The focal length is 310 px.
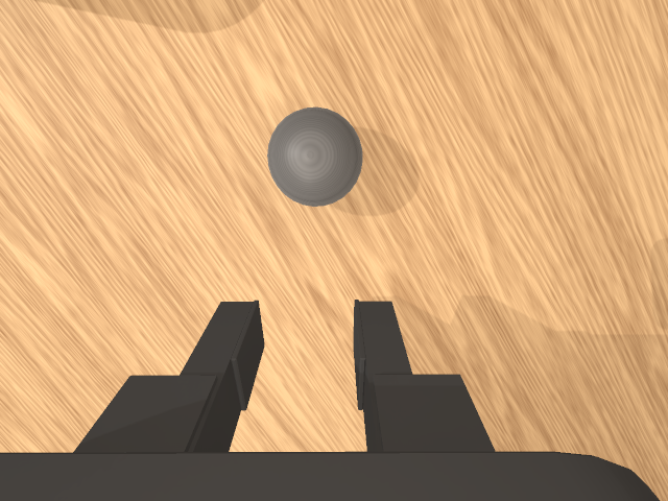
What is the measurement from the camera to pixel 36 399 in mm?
188

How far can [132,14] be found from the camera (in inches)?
5.46

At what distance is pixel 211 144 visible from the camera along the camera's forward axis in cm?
15.0

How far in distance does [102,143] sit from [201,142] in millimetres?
50

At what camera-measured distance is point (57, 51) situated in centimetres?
14.4

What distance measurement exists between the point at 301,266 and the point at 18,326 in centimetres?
16.8

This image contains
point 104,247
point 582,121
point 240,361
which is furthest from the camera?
point 104,247

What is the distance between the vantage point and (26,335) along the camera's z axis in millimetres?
178

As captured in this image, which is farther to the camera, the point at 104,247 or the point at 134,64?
the point at 104,247

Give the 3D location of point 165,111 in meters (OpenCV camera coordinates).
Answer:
(-0.081, -0.067, 0.147)

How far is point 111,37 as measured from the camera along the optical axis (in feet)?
0.463

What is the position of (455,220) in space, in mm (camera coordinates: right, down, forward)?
(60, -15, 153)

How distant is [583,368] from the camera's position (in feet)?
0.552

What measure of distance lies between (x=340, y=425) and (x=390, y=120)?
170 mm

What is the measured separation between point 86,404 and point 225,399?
173mm

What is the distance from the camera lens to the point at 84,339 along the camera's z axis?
17.7 cm

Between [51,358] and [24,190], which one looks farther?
[51,358]
